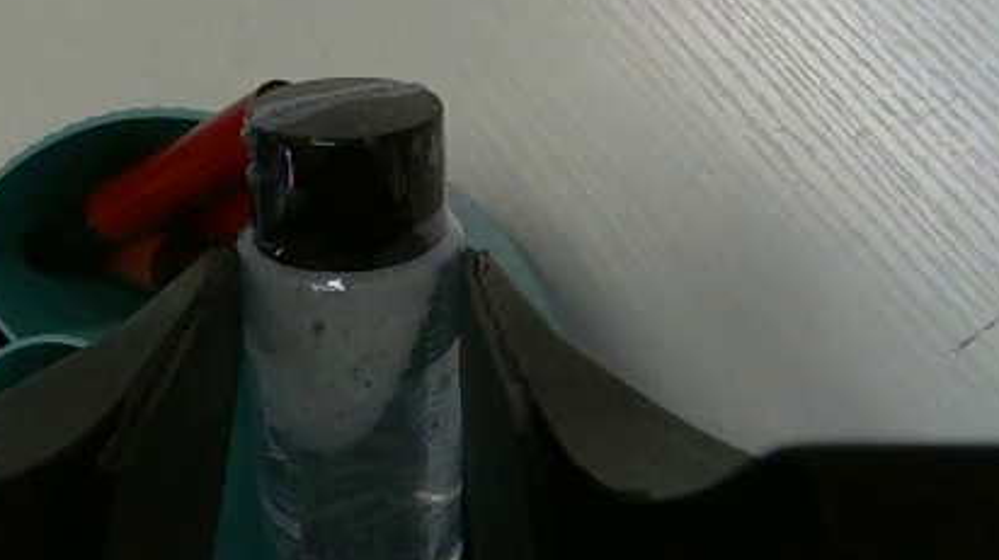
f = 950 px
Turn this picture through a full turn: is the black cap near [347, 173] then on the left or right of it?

left

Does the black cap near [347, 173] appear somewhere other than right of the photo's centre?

yes

